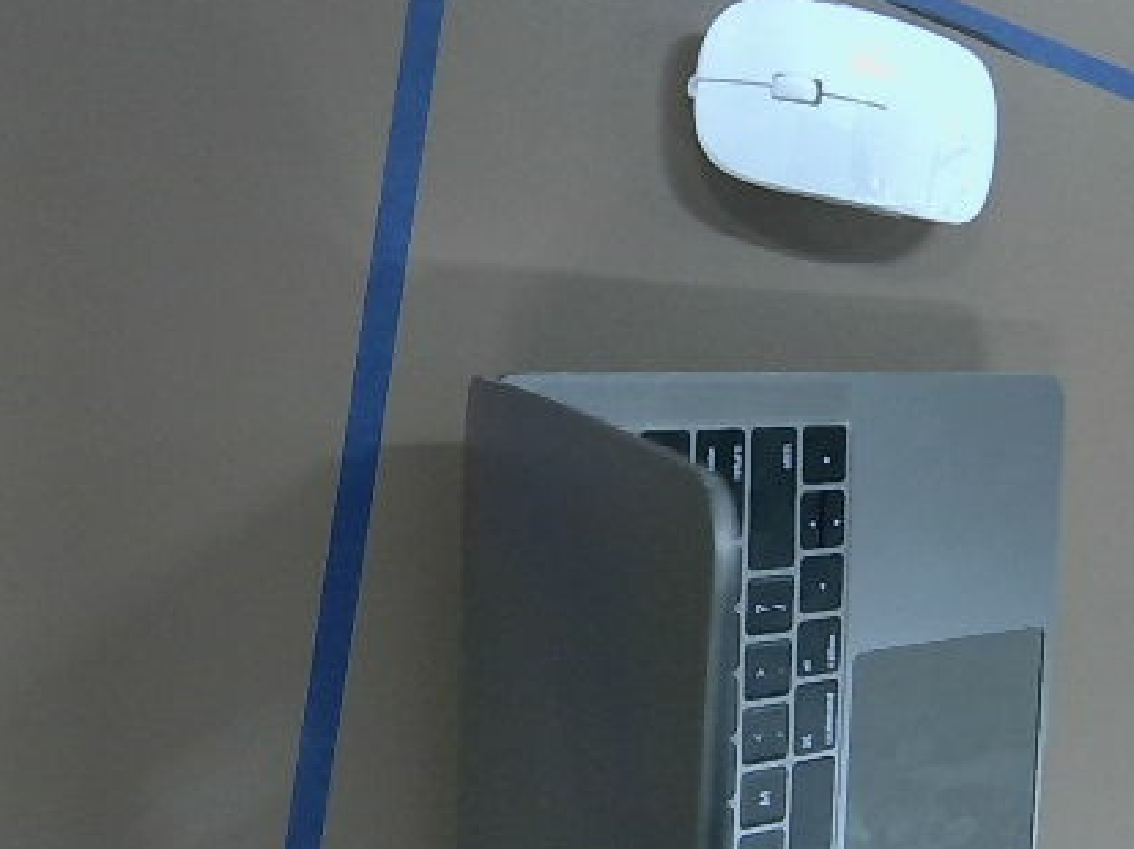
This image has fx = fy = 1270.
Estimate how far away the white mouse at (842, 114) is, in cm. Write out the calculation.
Physical size ≈ 5.8 cm
Opposite edges: (824, 199), (866, 12)
Size in pixels = sqrt((866 - 824)^2 + (199 - 12)^2) = 192 px
Distance from the camera = focal length * physical size / size in pixels = 1270 * 5.8 / 192 = 38.4 cm
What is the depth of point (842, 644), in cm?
34.5
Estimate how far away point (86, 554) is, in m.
0.310
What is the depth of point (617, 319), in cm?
37.7
